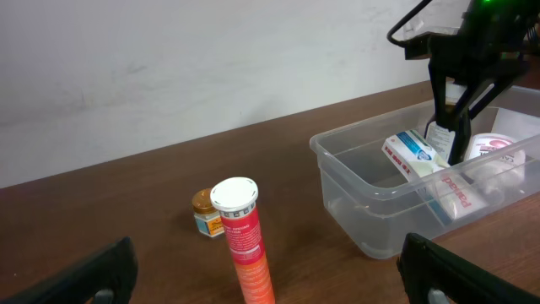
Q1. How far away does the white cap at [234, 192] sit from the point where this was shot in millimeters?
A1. 184 mm.

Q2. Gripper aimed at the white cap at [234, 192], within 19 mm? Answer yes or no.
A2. No.

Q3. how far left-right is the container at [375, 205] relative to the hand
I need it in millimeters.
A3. Right by 95 mm.

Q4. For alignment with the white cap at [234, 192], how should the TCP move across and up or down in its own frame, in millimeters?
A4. Left by 23 mm, down by 33 mm.

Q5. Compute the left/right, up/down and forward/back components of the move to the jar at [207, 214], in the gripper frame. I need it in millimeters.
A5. Left by 76 mm, down by 141 mm, forward by 193 mm.

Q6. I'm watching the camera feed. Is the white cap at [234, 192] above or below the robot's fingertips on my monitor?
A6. Above.

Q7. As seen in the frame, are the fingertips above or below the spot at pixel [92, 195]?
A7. Below.

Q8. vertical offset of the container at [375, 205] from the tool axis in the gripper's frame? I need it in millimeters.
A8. Down by 78 mm.

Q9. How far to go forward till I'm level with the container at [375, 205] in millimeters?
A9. 129 mm.

